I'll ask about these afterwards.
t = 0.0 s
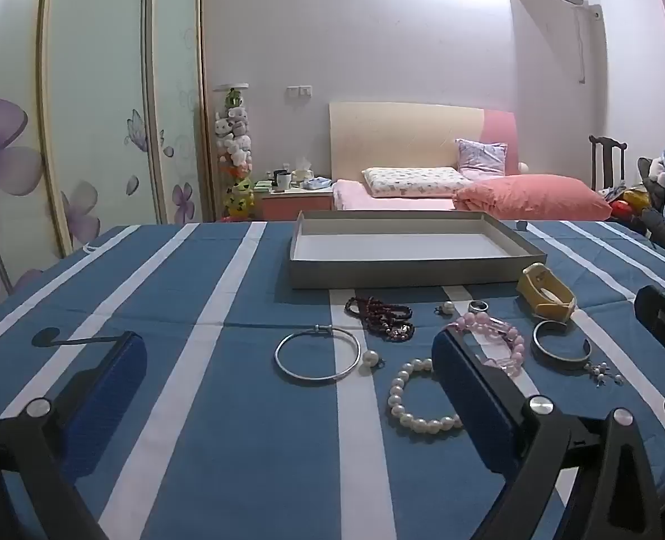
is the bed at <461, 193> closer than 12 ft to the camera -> Yes.
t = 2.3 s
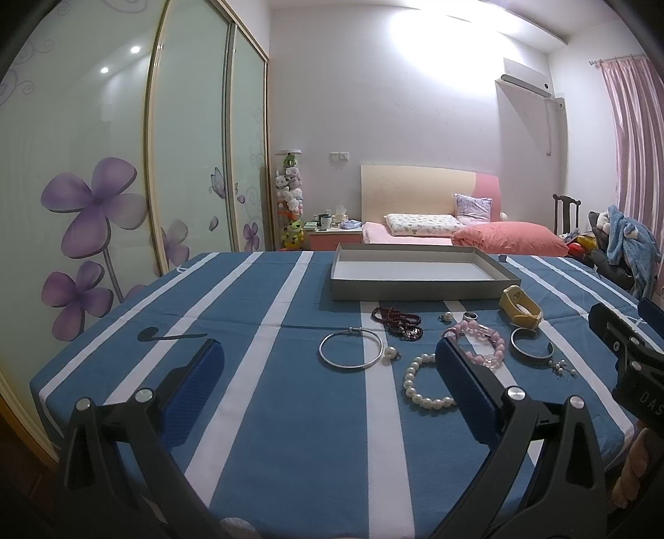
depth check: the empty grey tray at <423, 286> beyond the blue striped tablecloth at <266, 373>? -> Yes.
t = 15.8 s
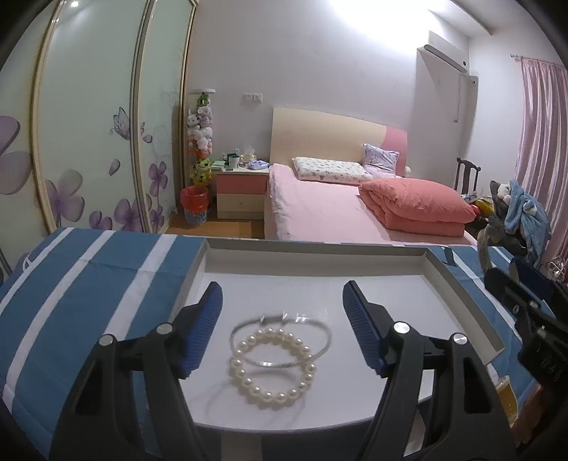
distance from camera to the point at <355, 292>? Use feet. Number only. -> 0.3
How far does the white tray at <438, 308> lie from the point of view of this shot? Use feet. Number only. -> 0.7
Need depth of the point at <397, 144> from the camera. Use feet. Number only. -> 6.5
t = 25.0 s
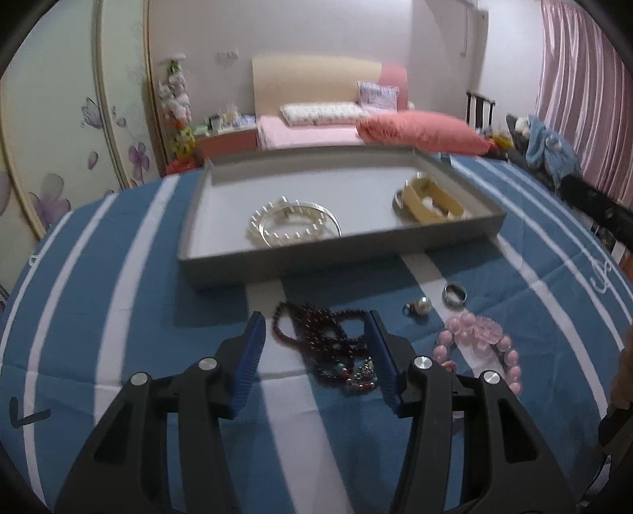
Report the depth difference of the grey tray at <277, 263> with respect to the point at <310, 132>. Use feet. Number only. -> -4.2
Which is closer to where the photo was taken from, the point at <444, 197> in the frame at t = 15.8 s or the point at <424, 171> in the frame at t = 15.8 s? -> point at <444, 197> in the frame at t = 15.8 s
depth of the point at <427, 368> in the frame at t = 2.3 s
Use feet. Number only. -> 0.8
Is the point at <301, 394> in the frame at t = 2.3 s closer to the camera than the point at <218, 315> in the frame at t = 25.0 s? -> No.
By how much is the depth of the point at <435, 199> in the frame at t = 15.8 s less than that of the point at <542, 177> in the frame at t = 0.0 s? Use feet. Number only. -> 1.2
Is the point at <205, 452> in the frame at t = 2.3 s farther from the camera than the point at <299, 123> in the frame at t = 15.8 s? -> No.
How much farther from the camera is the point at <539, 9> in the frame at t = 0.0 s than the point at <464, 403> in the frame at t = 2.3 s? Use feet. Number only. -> 5.9
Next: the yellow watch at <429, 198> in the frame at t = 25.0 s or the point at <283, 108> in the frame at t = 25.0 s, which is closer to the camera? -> yellow watch at <429, 198> in the frame at t = 25.0 s
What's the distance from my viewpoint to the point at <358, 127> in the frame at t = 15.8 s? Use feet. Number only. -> 6.2
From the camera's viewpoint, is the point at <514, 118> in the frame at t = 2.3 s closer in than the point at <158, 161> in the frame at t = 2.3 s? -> No.
